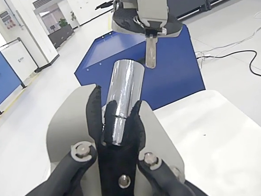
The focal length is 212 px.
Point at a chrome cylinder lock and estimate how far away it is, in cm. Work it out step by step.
Pixel: (123, 89)
Edge pixels: (107, 98), (134, 104)
Size in the image = sqrt((134 - 107)**2 + (104 - 98)**2) = 28 px
Actual size ~ 1.7 cm
Depth = focal length * actual size / size in the image = 212 * 1.7 / 28 = 12.9 cm
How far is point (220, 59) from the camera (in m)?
2.13
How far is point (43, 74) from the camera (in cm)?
568.5
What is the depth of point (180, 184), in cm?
8.1
